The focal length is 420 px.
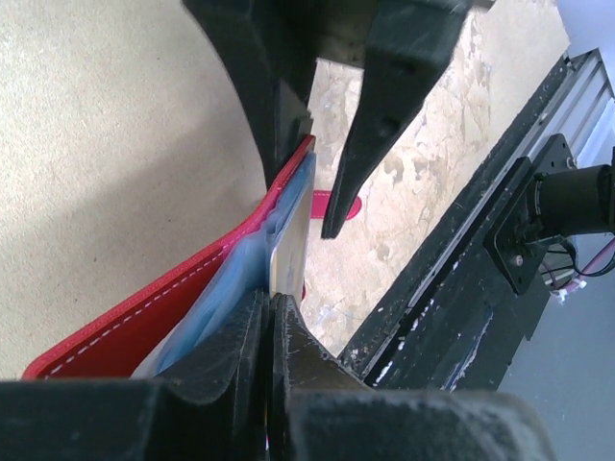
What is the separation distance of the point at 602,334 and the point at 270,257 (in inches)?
20.58

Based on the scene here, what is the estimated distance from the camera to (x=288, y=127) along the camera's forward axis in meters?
0.168

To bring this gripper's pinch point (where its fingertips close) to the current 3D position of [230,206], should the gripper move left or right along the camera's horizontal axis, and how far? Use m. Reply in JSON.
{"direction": "left", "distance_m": 0.031}

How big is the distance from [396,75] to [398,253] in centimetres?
20.5

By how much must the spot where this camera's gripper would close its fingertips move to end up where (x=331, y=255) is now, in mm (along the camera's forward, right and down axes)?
(125, 28, -9)

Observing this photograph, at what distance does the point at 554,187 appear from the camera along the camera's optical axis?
0.396 m

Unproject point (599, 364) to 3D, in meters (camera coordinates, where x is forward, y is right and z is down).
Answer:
(0.486, 0.336, 0.155)

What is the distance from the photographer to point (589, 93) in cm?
55.2

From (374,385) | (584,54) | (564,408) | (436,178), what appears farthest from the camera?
(584,54)

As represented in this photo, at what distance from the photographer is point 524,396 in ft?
1.264

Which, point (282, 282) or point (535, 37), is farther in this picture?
point (535, 37)

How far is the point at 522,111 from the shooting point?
44.9cm

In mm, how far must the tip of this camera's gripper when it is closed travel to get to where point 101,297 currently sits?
92

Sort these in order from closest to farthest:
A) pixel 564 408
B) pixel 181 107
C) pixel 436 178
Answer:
pixel 181 107
pixel 436 178
pixel 564 408

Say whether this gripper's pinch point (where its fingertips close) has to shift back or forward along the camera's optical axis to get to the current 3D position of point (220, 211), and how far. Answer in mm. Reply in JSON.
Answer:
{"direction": "forward", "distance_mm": 80}

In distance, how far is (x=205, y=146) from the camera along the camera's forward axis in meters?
0.225

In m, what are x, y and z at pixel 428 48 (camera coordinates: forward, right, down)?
(0.115, 0.033, -0.050)

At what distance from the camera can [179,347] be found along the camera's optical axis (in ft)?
0.337

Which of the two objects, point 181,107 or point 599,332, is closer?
point 181,107

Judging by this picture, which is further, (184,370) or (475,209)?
(475,209)

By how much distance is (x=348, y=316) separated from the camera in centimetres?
27.8

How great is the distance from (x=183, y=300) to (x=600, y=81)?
2.199ft

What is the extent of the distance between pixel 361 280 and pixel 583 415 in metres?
0.349

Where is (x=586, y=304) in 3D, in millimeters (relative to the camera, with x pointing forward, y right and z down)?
(481, 318, 85)

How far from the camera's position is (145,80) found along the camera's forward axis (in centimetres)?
20.8

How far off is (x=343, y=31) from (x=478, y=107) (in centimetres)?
28.7
